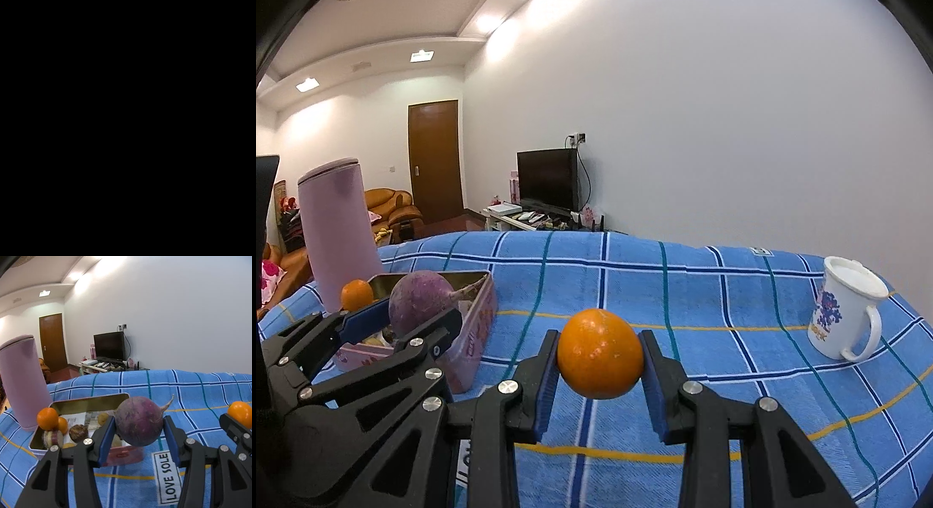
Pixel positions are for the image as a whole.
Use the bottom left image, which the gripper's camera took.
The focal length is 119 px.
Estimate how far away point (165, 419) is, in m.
0.110
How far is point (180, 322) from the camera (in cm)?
113.0
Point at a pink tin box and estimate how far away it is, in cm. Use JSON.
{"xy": [123, 455], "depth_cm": 14.7}
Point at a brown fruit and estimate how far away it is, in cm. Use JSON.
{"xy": [78, 431], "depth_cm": 19.1}
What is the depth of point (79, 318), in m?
2.369
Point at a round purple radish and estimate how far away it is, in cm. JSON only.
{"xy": [139, 420], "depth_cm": 9.9}
